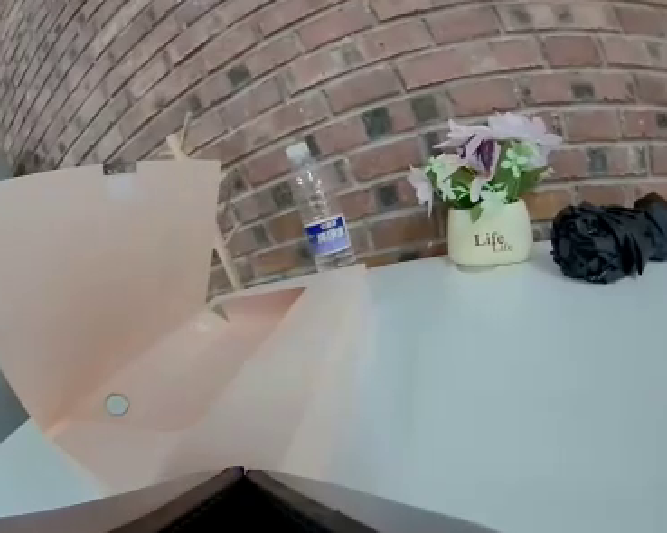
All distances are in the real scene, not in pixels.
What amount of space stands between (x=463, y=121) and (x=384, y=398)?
1.411ft

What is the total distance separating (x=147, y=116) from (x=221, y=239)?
34.5cm

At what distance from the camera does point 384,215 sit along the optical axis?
0.500 meters

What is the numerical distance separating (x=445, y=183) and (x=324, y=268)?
200 millimetres

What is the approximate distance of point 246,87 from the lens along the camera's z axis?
1.492 feet

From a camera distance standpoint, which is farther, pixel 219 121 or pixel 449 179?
pixel 219 121

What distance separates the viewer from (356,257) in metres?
0.531

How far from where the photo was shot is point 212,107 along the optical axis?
0.472 metres

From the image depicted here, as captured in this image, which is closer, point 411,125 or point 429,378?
point 429,378

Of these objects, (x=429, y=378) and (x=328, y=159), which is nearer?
(x=429, y=378)

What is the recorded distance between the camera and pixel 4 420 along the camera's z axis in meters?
0.291

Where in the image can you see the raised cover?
(91, 277)

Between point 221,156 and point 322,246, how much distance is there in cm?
28.8

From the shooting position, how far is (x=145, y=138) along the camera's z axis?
1.654 ft

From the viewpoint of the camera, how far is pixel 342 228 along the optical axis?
1.350 feet

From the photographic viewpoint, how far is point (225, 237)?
0.561 m

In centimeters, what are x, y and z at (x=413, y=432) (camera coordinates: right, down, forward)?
(6.2, 11.1, 17.4)

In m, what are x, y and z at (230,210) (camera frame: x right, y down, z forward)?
(-0.203, -0.122, 0.539)
